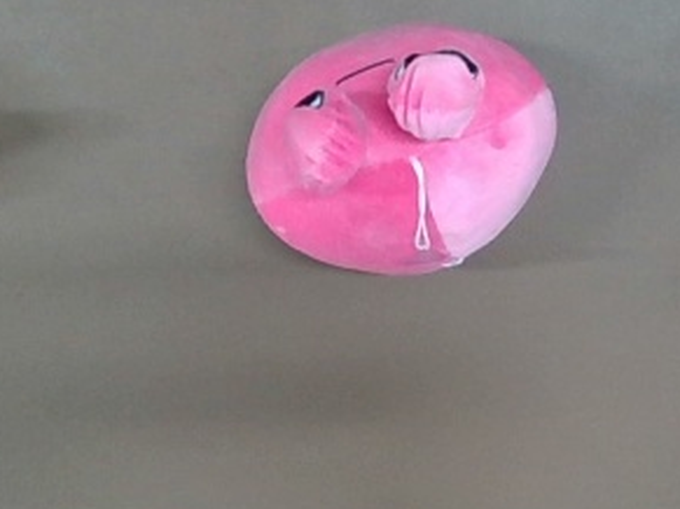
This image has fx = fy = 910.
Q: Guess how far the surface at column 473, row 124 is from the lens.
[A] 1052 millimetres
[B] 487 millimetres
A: B
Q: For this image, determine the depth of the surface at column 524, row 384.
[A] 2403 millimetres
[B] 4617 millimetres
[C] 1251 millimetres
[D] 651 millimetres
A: D
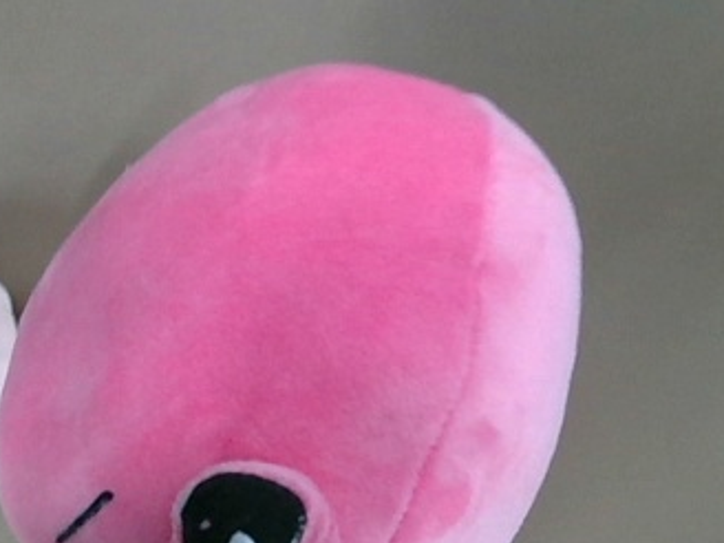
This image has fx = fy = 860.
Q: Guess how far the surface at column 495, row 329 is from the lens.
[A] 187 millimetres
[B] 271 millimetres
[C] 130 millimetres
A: A
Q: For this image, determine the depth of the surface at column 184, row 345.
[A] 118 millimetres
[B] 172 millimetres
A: B
